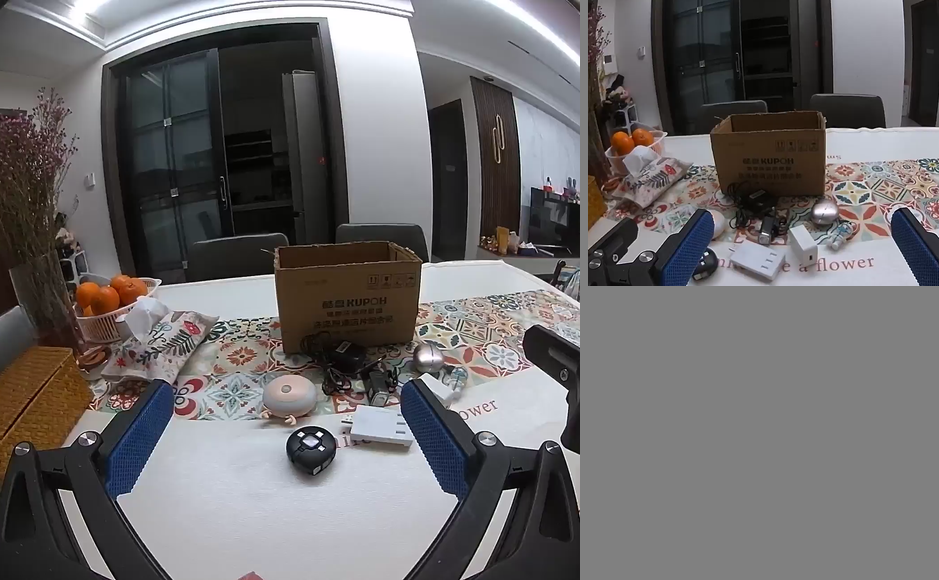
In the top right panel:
**Quick one: the silver egg @ 825,211 nearer the lens than the open cardboard box @ 768,152?**
Yes

**I wonder if the white cube plug @ 804,245 is further away from the camera than the surface at 914,54.**
No

**From where this photo was taken, how far away is the flat white charger @ 757,259? Write numbers in words.**
Two hundred ninety millimetres

**Compute the depth of the surface at 739,179 in camera coordinates. Write numbers in words.**
Four hundred fifty-four millimetres

**Roughly how much farther back than the surface at 877,52 is the surface at 685,49? Write numbers in words.**
Three hundred eighty-two millimetres

**What's the distance from my viewpoint to the surface at 863,162? Write numbers in words.**
Five hundred fifty-five millimetres

**Depth reading at the surface at 900,237? Write numbers in words.**
Eighty-five millimetres

